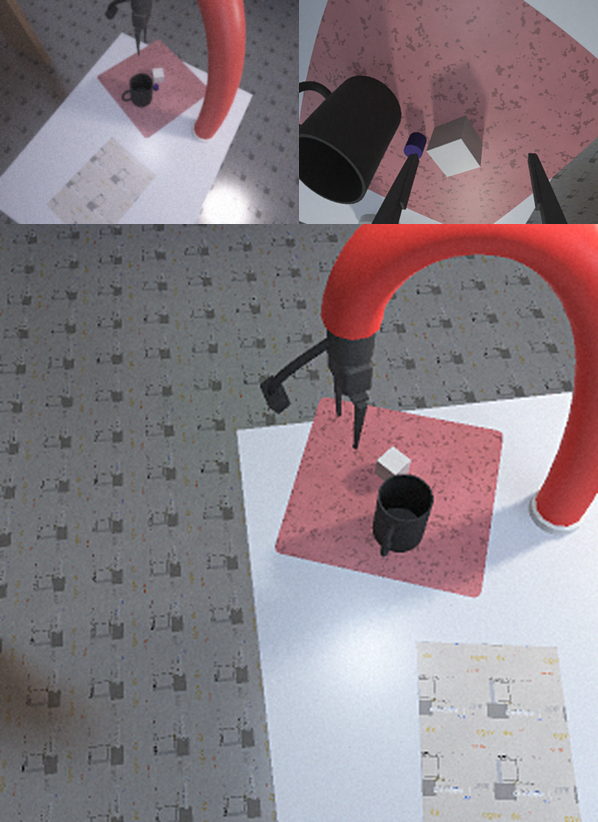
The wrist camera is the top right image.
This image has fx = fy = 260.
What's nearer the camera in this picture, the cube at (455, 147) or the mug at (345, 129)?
mug

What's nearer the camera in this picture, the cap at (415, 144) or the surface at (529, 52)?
surface at (529, 52)

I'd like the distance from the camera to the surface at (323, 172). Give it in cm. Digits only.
24.6

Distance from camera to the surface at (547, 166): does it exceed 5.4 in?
Yes.

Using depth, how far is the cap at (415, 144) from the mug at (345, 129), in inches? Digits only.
3.8

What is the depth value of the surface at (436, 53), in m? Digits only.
0.243

